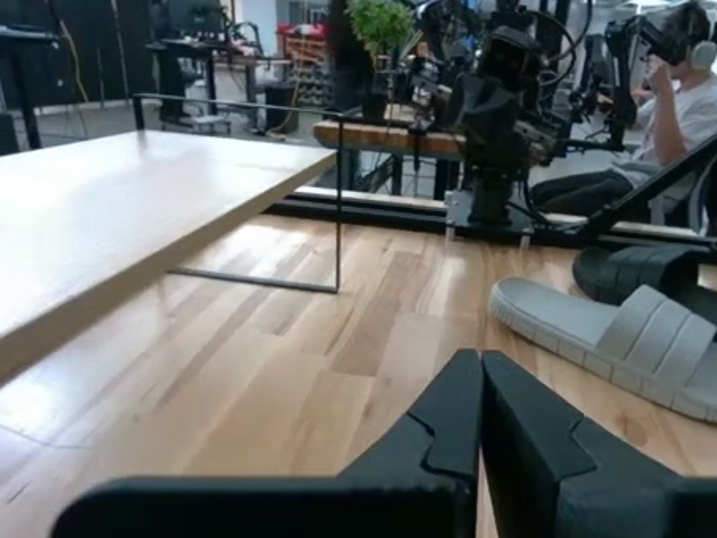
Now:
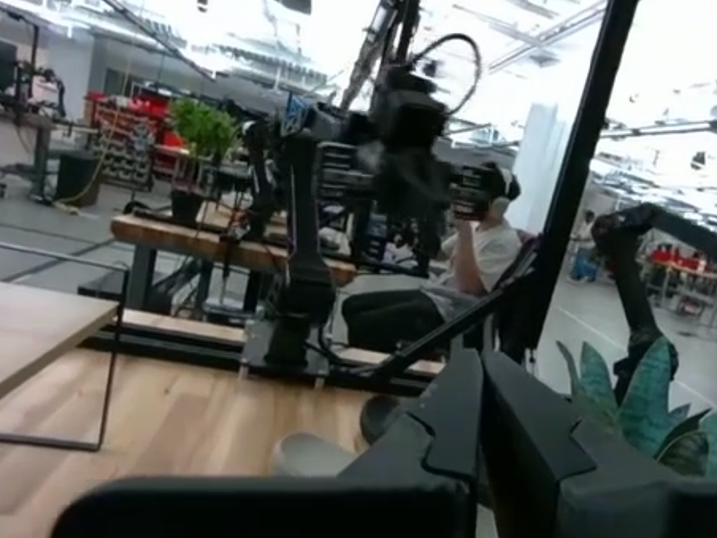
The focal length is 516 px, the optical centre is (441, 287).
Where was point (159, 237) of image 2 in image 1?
[355, 136]
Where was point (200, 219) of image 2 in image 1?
[388, 117]
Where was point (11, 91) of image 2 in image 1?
[222, 36]
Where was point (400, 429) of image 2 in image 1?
on the gripper
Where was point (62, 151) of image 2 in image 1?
[266, 85]
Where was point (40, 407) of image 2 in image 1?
[287, 260]
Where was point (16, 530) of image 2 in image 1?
[285, 346]
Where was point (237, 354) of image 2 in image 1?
[442, 218]
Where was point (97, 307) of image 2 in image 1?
[321, 152]
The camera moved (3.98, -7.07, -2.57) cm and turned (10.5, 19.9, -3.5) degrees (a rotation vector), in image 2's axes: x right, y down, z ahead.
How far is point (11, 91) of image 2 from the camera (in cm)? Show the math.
In image 1: (222, 36)
Lens distortion: small
With the camera's turn undone = (222, 36) rotated by (-10.5, -19.9, 3.5) degrees = (11, 82)
Disparity in y = 82 - 91 = -9 px, too small to triangulate
Depth: about 438.7 cm
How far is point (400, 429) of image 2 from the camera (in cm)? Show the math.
In image 1: it moves with the camera, so can't triangulate
Depth: about 7.1 cm
